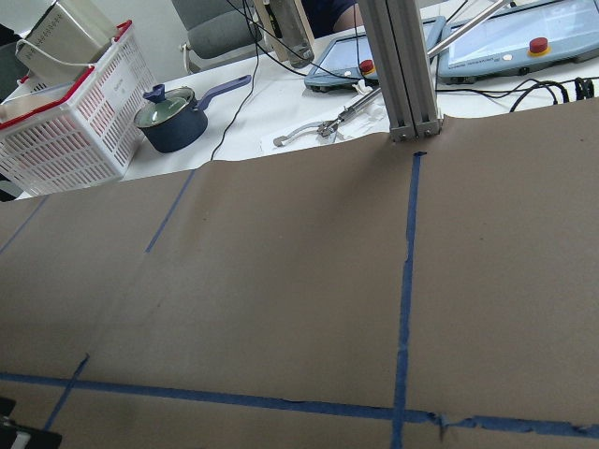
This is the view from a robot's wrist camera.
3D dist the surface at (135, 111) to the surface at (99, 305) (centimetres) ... 65.0
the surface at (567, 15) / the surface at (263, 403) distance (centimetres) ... 81.5
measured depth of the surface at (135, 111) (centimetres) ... 109.7
